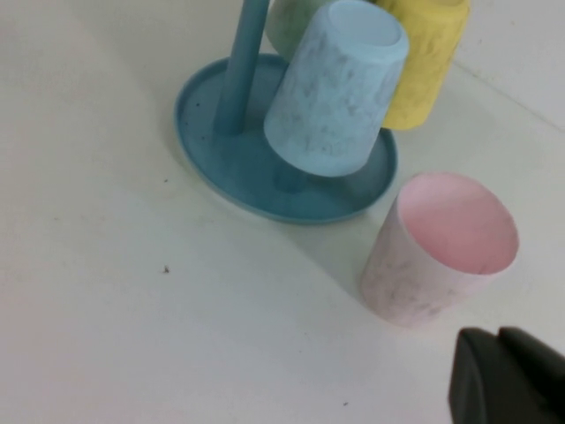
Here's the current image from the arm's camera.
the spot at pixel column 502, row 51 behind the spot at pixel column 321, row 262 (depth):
0.181 metres.
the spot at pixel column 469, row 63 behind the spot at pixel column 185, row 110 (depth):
0.151 metres.
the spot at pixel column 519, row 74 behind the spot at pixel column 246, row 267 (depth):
0.202 metres.
